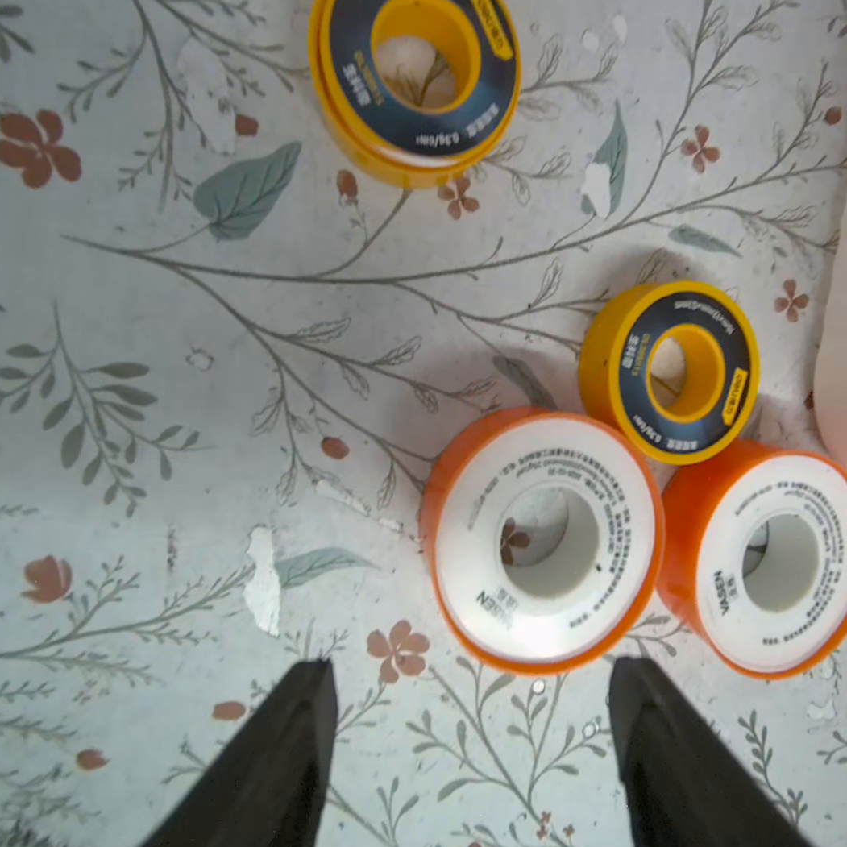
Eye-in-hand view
Is the black-faced yellow spool at (682, 425) more than 4 centimeters wide, edge to edge?
Yes.
How far does the black-faced yellow spool at (682, 425) lie from the point of view of this shot (centimetres)? Leave out the unit.
17.4
